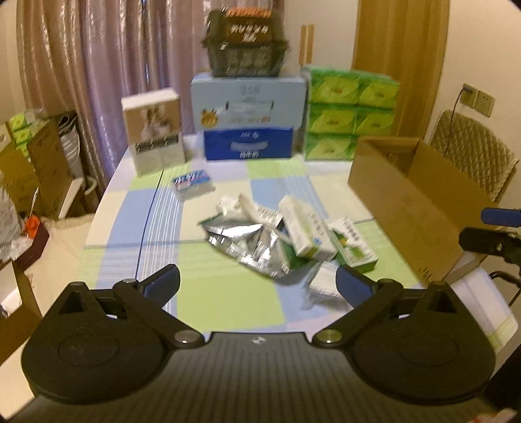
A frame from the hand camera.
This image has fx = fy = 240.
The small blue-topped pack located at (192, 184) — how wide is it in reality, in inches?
~3.2 in.
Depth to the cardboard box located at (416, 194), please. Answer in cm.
~34.5 cm.
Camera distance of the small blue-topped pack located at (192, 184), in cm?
~50.1 cm.
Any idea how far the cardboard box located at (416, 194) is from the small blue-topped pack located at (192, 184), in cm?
~43.5 cm.
